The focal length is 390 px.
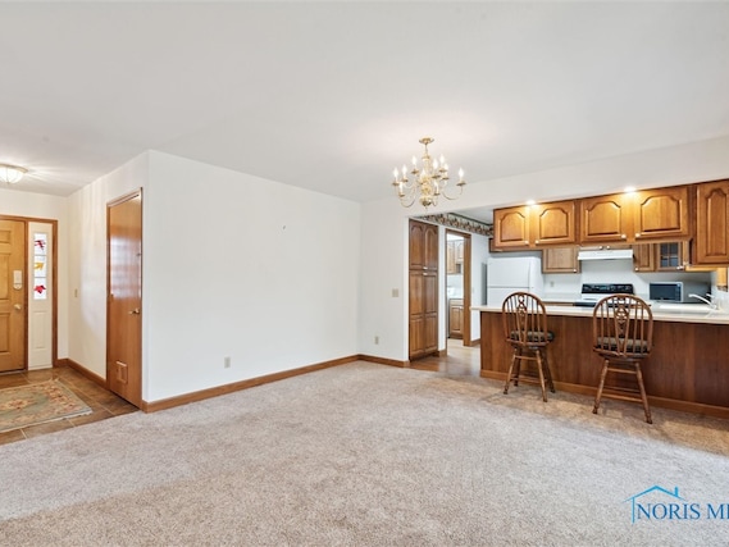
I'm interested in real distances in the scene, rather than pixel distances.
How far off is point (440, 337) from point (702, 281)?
370 centimetres

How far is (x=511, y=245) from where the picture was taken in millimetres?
4687

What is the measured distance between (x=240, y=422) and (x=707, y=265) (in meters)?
4.31

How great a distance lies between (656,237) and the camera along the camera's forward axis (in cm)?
380

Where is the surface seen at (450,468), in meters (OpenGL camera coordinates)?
(0.53, -1.22, -2.44)

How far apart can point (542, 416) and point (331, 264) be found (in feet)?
10.3

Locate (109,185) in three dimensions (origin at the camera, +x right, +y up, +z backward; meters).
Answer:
(-2.79, 0.97, -4.19)

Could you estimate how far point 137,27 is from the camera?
1.81 metres

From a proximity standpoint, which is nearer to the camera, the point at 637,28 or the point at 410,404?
the point at 637,28

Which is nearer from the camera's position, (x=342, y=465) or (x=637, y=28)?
(x=637, y=28)

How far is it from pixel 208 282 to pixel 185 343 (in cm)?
64

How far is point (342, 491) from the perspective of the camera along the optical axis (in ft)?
7.08

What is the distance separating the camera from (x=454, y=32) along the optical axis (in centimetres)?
188

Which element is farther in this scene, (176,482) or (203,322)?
(203,322)

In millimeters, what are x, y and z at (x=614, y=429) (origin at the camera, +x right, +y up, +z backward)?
(1952, -1224, -3077)

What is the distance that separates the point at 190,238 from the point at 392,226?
2.74 meters

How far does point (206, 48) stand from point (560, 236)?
12.7 ft

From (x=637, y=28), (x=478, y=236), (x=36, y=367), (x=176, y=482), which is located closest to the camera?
(x=637, y=28)

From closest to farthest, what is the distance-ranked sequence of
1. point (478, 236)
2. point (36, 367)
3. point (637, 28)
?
point (637, 28) < point (36, 367) < point (478, 236)

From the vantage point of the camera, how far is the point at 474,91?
2442mm

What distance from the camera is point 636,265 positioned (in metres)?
5.97

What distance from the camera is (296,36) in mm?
1889

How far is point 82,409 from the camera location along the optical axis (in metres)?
3.51
